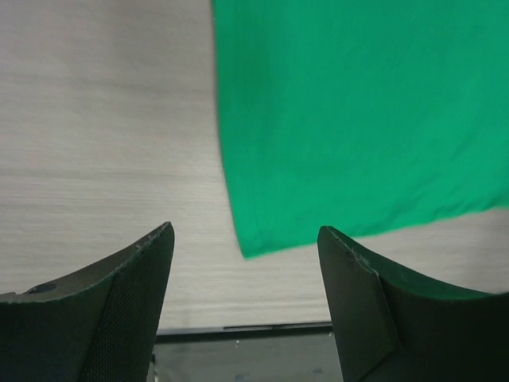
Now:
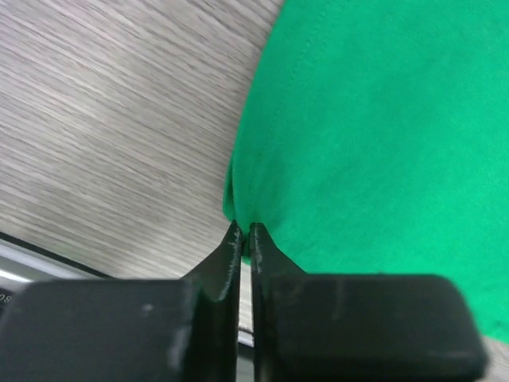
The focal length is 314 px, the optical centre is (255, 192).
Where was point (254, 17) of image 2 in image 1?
[69, 204]
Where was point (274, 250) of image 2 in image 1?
on the gripper
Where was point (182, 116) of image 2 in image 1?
[67, 254]
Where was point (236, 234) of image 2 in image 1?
on the gripper
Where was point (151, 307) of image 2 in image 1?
on the gripper
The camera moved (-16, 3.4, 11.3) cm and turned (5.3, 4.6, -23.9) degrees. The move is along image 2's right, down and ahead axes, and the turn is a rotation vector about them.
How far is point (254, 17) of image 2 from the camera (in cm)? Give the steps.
Match in image 1: (69, 204)
Lens distortion: small
Corrected for the turn = (69, 204) rotated by (-5.3, -4.6, 23.9) degrees = (40, 148)
Shift in x = 40 − 254 = -214 px
Pixels from centre = 40 − 255 = -215 px
Depth = (focal length × move right − pixels from centre × move ahead) ÷ shift = (314 × (-16) − (-215) × 11.3) ÷ (-214) = (-5024 − (-2429.5)) ÷ (-214) = -2594.5 ÷ (-214) = 12.1 cm
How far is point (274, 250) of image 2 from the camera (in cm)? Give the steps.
Match in image 1: it moves with the camera, so can't triangulate
Estimated depth ≈ 10.8 cm
